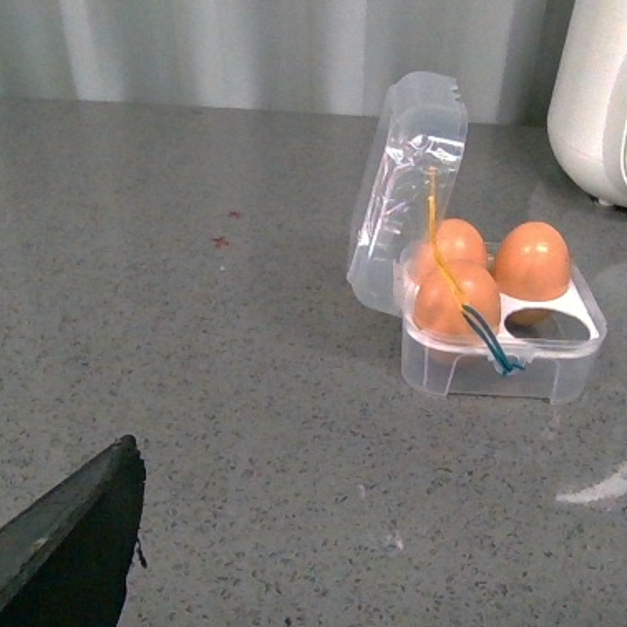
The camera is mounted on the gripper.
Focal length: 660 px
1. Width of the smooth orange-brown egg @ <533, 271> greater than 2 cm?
Yes
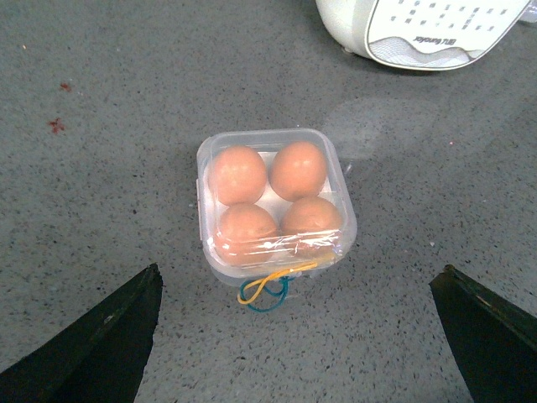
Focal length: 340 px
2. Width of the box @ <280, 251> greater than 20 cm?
No
